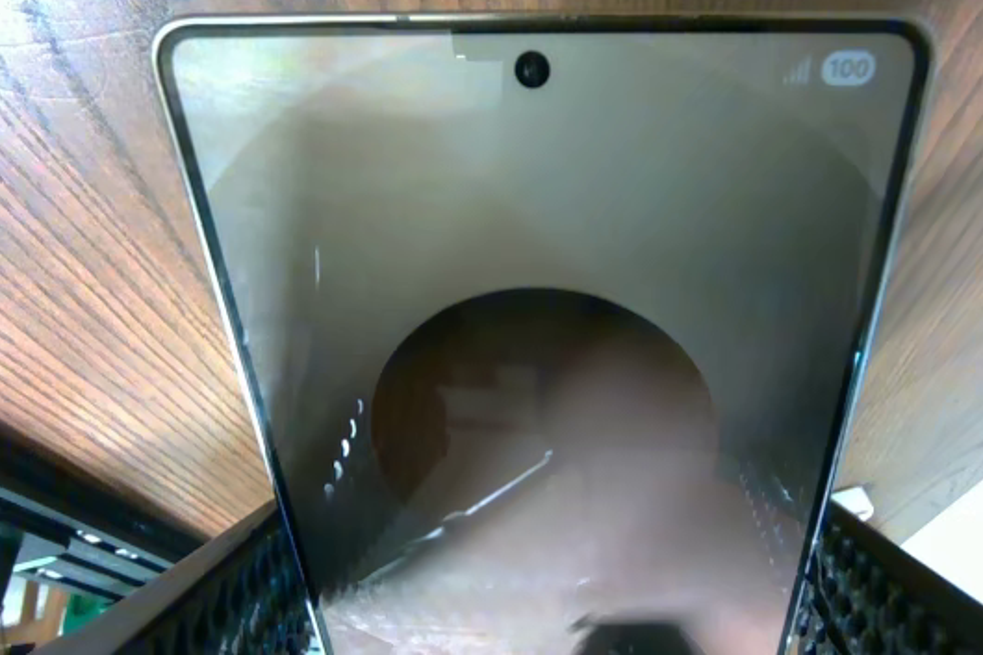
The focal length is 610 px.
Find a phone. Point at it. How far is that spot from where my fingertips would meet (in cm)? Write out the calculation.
Where the fingertips would meet: pixel (558, 535), depth ≈ 9.5 cm
Phone: pixel (546, 216), depth ≈ 6.8 cm
Forward = object depth - fingertip depth = 6.8 - 9.5 = -2.7 cm
Right of the fingertips ≈ -0.1 cm
Down from the fingertips ≈ -4.6 cm
Straight-line distance = sqrt(forward^2 + right^2 + down^2) = sqrt((-2.7)^2 + (-0.1)^2 + (-4.6)^2) = 5.3 cm
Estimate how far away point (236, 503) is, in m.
0.35
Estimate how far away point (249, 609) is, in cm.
8.1
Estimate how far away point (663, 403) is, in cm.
7.8
